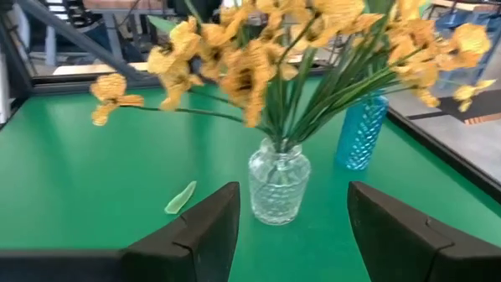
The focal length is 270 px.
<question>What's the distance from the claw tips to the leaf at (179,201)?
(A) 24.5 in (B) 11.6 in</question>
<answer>B</answer>
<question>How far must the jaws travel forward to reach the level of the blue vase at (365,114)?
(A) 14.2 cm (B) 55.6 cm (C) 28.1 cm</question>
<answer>C</answer>
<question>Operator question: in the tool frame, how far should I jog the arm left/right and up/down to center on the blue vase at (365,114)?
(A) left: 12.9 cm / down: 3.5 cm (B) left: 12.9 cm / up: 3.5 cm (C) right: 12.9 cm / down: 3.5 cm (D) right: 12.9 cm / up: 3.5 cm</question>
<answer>C</answer>
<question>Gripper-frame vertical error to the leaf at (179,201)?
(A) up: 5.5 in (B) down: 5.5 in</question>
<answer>B</answer>
